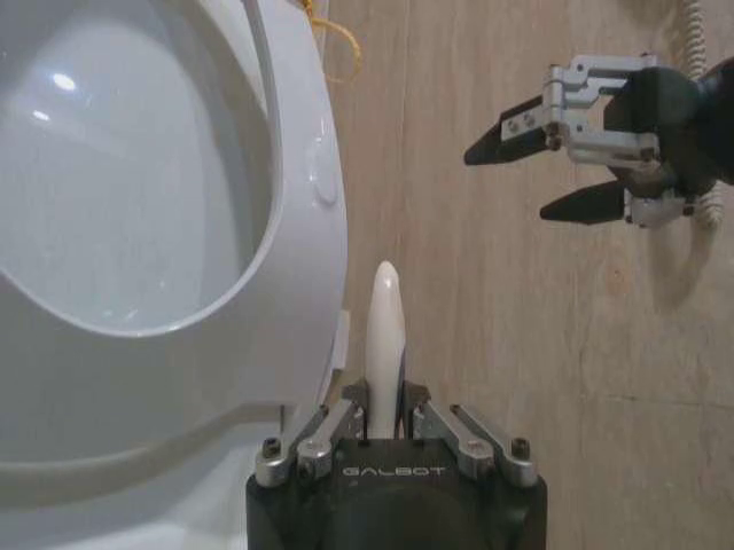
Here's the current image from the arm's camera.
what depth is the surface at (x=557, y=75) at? 7.5 inches
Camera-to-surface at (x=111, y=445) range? 9.4 inches
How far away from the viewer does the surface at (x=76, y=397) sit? 8.4 inches
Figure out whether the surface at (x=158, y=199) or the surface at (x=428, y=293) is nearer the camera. The surface at (x=158, y=199)
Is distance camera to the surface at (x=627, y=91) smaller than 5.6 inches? No
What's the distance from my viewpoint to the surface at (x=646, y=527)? 16.5 inches
